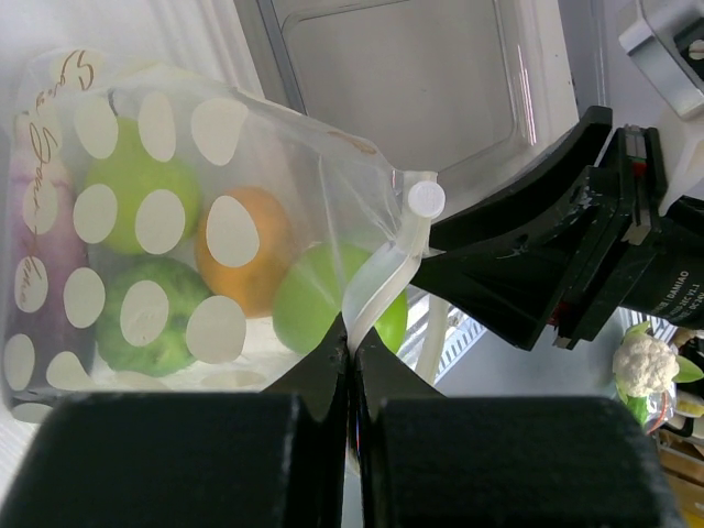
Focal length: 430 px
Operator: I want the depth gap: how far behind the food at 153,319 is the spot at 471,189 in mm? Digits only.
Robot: 265
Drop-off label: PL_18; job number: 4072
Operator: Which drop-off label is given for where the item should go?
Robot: The drop-off label is PL_18.
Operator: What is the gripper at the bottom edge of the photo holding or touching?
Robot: The white closure strip of the clear bag
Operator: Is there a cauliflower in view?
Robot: Yes, a cauliflower is visible on the right side.
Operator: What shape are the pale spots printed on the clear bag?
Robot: Round, like polka dots
